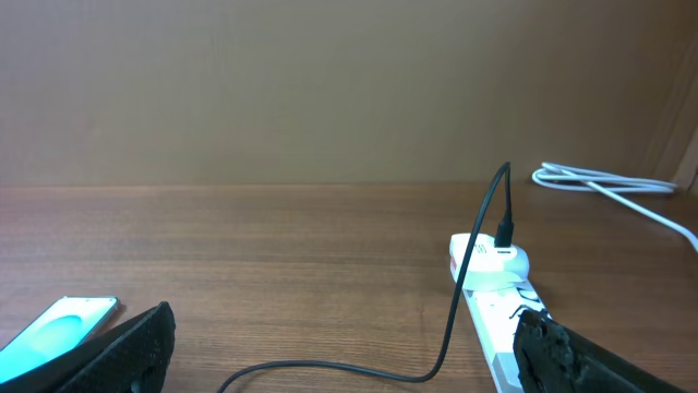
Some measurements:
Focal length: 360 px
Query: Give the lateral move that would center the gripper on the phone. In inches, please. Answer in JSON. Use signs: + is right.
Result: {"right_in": -10.5}
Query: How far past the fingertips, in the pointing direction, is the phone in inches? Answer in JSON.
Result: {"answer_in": 7.4}
